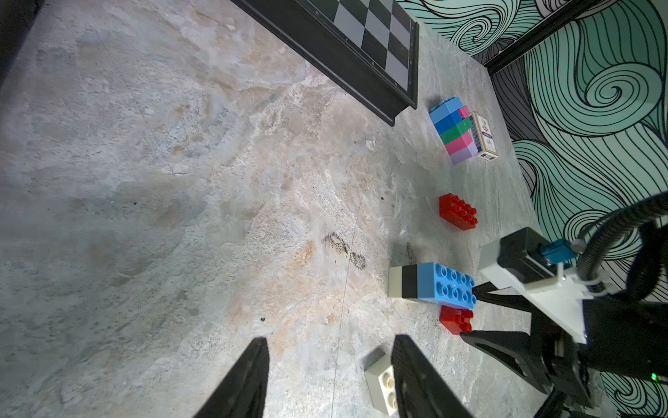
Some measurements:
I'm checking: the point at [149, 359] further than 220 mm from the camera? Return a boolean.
false
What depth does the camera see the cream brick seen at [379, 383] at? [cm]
around 20.2 cm
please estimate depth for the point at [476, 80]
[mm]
around 612 mm
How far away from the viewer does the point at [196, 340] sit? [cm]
around 15.5 cm
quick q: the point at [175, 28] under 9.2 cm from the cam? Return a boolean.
false
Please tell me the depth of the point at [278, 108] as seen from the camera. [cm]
around 24.0 cm
